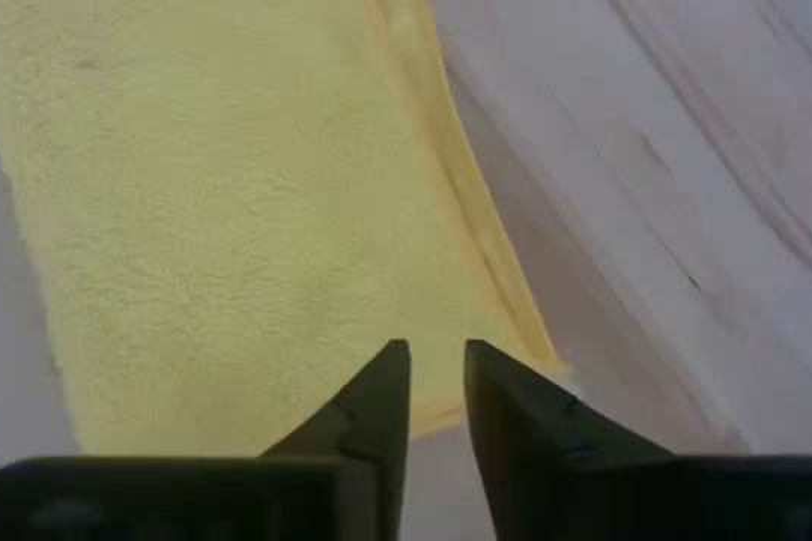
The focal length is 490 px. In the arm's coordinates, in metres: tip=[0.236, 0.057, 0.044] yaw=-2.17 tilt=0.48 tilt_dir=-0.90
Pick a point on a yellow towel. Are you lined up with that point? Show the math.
Yellow towel: at (262, 227)
Going straight down, the gripper lands at: (393, 344)
Gap right in the image ≈ -0.046 m
Gap up in the image ≈ 0.040 m
Image right, in the arm's axes = (cos(yaw), sin(yaw)) = (cos(-2.17), sin(-2.17)) = (-0.564, -0.826)
Image up, in the arm's axes = (-sin(yaw), cos(yaw)) = (0.826, -0.564)
Move = gap right · image right + gap up · image up = -0.046 · (-0.564, -0.826) + 0.040 · (0.826, -0.564) = (0.059, 0.015) m
Goal = tip + move = (0.236, 0.057) + (0.059, 0.015) = (0.295, 0.072) m
Distance to move = √(0.059² + 0.015²) = 0.061 m
Lined up (within 0.02 m)? 0.061 ≥ 0.02, so no
